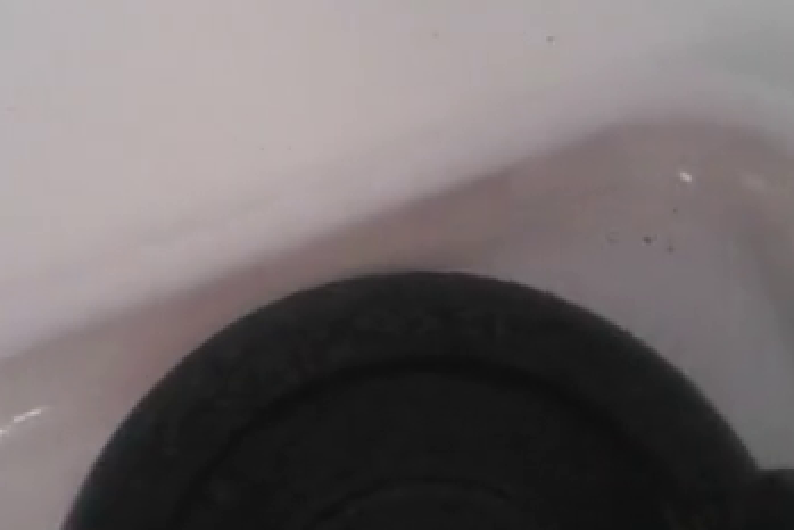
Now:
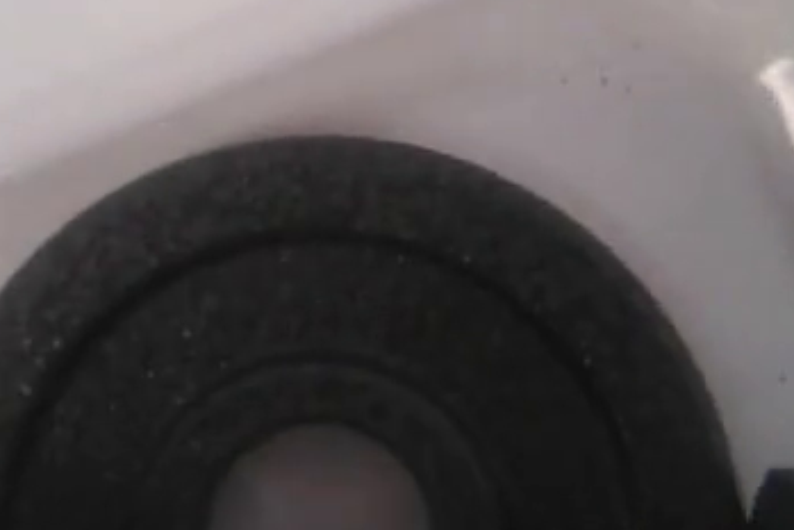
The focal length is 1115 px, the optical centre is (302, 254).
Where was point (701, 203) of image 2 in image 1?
[734, 349]
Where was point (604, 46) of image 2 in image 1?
[648, 209]
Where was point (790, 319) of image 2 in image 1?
out of view
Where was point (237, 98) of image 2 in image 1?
[325, 239]
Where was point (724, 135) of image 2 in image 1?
[753, 291]
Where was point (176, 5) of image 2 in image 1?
[271, 154]
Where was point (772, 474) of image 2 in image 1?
on the gripper
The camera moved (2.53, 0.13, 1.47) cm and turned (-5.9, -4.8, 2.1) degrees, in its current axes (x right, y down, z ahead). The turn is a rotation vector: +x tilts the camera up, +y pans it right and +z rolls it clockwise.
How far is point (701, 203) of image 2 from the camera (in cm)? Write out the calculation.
Same point in image 1: (734, 349)
Lens distortion: small
Without the rotation = (734, 349) rotated by (5.9, 4.8, -2.1) degrees = (845, 217)
Parallax in x = 845 - 701 = 144 px
Pixels from centre = 845 - 302 = 543 px
Depth = (focal length * move right - pixels from centre * move ahead) / parallax = (1115 * 2.53 - 543 * 1.47) / 144 = (2820.95 - 798.21) / 144 = 2022.74 / 144 = 14.0 cm
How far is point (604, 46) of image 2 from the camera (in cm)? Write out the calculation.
Same point in image 1: (648, 209)
Lens distortion: small
Without the rotation = (648, 209) rotated by (5.9, 4.8, -2.1) degrees = (754, 75)
Parallax in x = 754 - 604 = 150 px
Pixels from centre = 754 - 302 = 452 px
Depth = (focal length * move right - pixels from centre * move ahead) / parallax = (1115 * 2.53 - 452 * 1.47) / 150 = (2820.95 - 664.44) / 150 = 2156.51 / 150 = 14.4 cm
